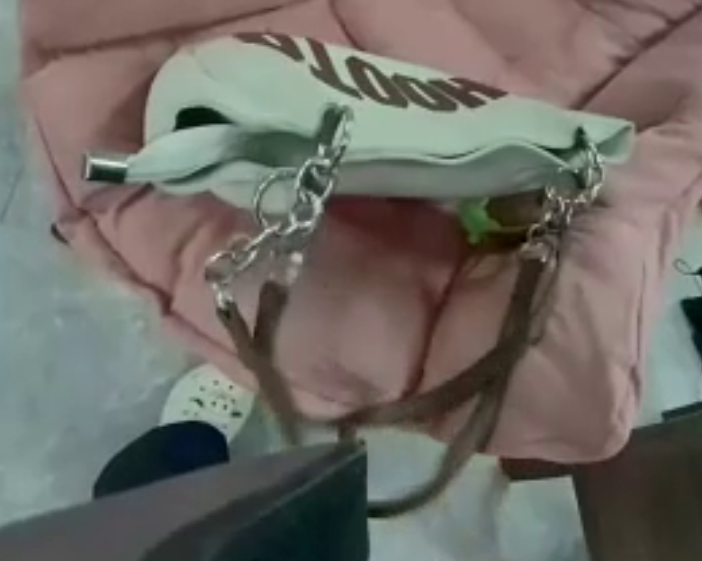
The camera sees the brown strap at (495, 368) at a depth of 27.2 centimetres.
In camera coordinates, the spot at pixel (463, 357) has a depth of 31.1 centimetres.
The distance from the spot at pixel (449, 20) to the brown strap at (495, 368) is 47.1 centimetres.
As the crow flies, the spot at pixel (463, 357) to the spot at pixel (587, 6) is 51.9 centimetres.
